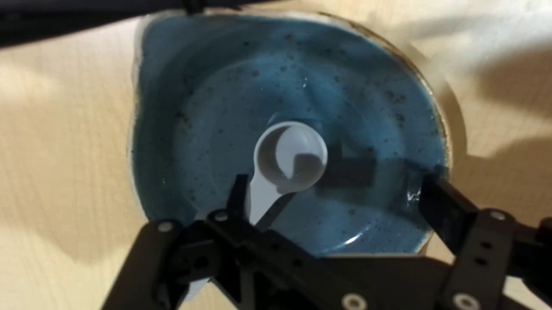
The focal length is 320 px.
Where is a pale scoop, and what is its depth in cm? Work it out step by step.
Location: (291, 157)
Edge pixels: (257, 140), (294, 192)
Apparent size = √((294 − 257)² + (192 − 140)²) = 64 px
Actual size ≈ 3.9 cm
Distance = focal length × actual size ÷ apparent size = 320 × 3.9 ÷ 64 = 19.5 cm
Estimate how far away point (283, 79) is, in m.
0.186
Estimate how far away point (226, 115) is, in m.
0.198
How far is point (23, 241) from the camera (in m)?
0.266
